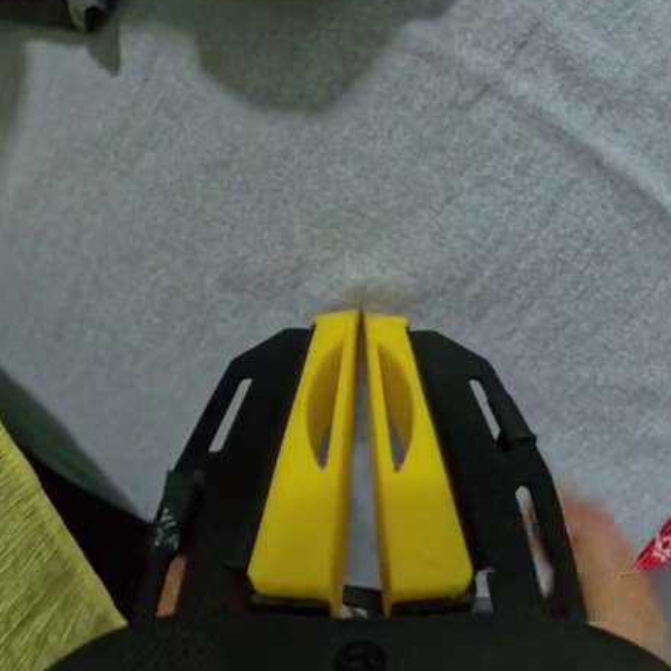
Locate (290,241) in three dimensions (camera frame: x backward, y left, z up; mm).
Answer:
(-303, 32, 67)

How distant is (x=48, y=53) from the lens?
292 mm

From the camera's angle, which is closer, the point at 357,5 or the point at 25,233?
the point at 357,5

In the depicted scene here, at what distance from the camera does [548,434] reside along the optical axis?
307 millimetres

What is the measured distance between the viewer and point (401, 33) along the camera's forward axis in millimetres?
248

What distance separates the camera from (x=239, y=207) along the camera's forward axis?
0.302 m

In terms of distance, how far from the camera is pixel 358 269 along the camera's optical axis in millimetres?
299

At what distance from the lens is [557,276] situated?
27.4 cm

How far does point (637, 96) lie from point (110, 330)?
1.498 ft

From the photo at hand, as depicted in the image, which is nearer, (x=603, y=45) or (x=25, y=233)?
(x=603, y=45)

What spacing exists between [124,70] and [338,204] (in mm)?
211

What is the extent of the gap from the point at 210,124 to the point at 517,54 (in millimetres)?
221

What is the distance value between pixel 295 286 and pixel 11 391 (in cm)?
36.8

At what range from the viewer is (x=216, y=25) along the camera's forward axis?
267mm

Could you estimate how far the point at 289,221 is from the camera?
299 millimetres

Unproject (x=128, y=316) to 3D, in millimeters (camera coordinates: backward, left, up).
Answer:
(-348, 177, 16)

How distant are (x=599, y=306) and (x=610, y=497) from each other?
0.572 ft

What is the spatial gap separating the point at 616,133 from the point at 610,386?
18.7cm

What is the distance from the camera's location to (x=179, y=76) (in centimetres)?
28.2

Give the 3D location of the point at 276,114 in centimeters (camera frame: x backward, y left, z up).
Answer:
(-27.9, 4.3, 15.3)

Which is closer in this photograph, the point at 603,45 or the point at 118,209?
the point at 603,45
